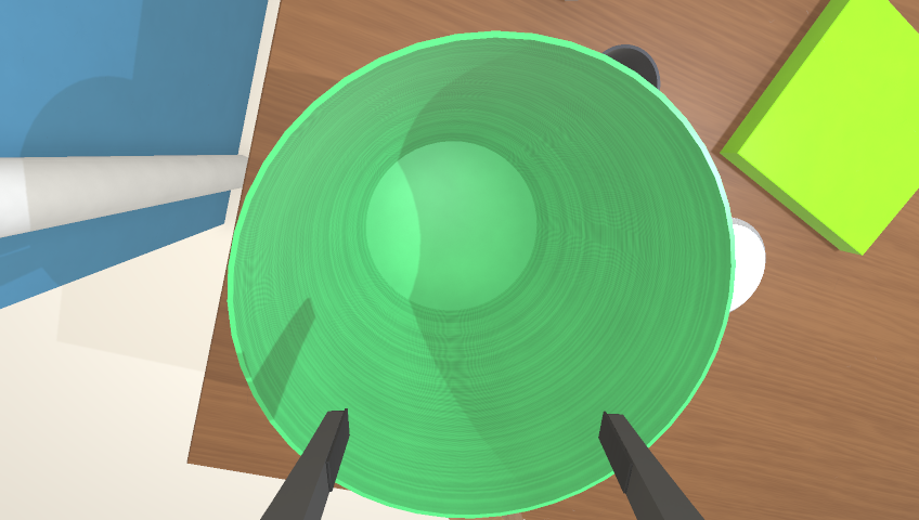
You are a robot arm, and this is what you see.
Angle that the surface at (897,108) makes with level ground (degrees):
0°
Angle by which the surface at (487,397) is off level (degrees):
83°
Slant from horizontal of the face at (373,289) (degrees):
69°
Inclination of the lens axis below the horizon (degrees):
74°
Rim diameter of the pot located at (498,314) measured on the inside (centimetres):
21.4cm
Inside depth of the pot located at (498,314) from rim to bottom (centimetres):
19.2cm
